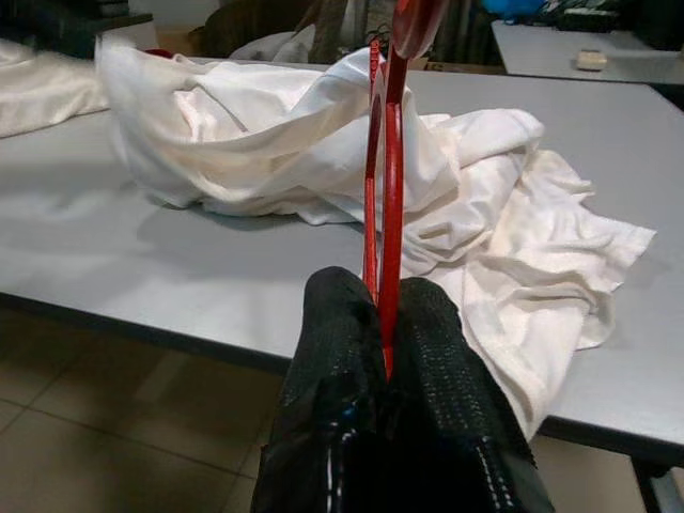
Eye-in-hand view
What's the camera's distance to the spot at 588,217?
31.2 cm.

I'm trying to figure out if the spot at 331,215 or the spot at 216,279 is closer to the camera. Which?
The spot at 216,279.

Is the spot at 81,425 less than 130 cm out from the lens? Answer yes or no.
Yes.

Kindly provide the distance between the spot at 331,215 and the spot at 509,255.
13.8 cm.

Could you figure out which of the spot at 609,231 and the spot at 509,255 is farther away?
The spot at 609,231.

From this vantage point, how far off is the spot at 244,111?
34.1 cm.

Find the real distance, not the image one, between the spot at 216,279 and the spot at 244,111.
14.0 cm.

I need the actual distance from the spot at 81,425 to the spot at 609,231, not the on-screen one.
102.8 cm.

